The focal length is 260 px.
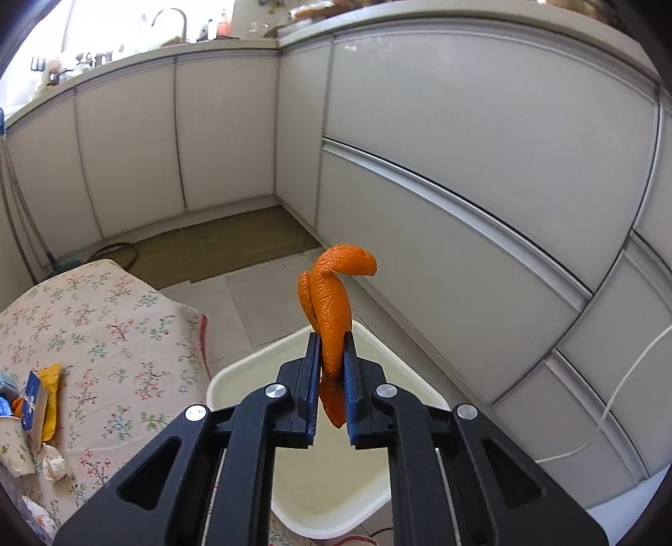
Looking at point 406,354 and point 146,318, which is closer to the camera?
point 146,318

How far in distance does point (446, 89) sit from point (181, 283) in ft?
2.86

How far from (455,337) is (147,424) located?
53.5 centimetres

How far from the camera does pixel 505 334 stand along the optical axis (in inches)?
14.34

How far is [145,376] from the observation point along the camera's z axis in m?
0.24

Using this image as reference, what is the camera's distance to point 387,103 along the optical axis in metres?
0.43

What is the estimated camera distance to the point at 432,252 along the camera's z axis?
1.548 feet

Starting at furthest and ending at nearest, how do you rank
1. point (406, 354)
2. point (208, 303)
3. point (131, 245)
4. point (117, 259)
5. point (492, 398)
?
point (131, 245) → point (117, 259) → point (208, 303) → point (406, 354) → point (492, 398)

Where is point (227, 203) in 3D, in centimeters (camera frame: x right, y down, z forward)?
(-44.7, -32.2, 102.4)

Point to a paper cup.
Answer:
(14,450)

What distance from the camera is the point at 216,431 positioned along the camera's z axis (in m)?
0.06

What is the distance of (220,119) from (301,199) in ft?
1.51

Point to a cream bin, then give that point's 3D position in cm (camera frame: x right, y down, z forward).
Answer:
[319, 470], at (-1.9, 31.4, 33.6)

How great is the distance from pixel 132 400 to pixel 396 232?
559 mm

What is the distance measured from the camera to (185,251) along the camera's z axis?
0.87m

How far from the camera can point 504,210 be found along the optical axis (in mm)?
318

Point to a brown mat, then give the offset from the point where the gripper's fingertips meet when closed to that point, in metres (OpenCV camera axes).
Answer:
(227, 247), offset (-0.385, -0.149, 0.780)

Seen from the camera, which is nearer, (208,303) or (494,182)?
(494,182)

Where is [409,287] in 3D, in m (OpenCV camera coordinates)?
(0.174, 0.021, 0.557)

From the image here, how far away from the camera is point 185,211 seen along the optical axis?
927mm
